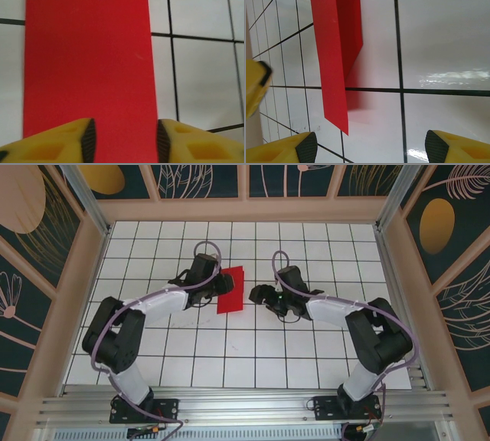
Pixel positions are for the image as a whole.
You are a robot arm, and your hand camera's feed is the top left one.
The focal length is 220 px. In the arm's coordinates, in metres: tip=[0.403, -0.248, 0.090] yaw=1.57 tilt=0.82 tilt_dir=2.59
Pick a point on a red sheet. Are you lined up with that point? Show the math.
Red sheet: pixel (86, 49)
Spot straight below the gripper: (74, 115)
Offset right in the picture ≈ 0.008 m
Offset up in the picture ≈ 0.052 m
Picture right, in the arm's axes = (cos(yaw), sin(yaw)) = (cos(1.57), sin(1.57)) = (0.001, 1.000)
Picture up, in the arm's axes = (-sin(yaw), cos(yaw)) = (-1.000, 0.001)
Move = offset right × picture right + offset up × picture up = 0.008 × (0.001, 1.000) + 0.052 × (-1.000, 0.001) = (-0.052, 0.008) m
Goal = tip + move = (0.403, -0.248) + (-0.052, 0.008) = (0.351, -0.240) m
Distance to move = √((-0.052)² + 0.008²) = 0.053 m
Lined up (within 0.02 m)? 0.053 ≥ 0.02, so no
